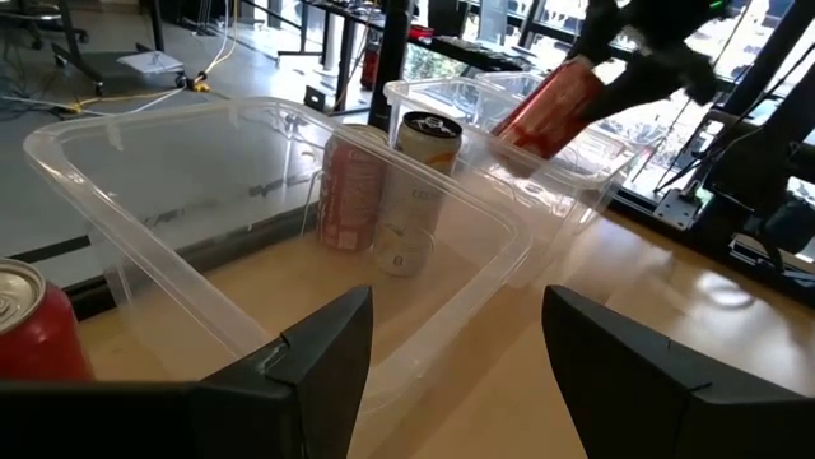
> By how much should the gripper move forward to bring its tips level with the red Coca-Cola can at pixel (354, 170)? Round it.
I'd say 11 in.
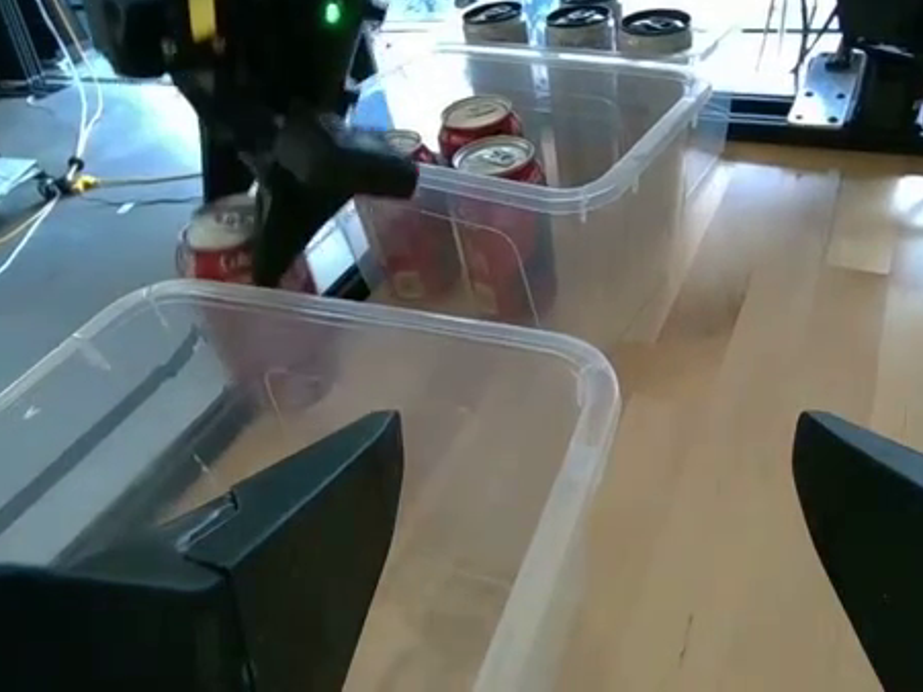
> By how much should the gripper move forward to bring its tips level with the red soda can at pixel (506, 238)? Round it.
I'd say 11 in.
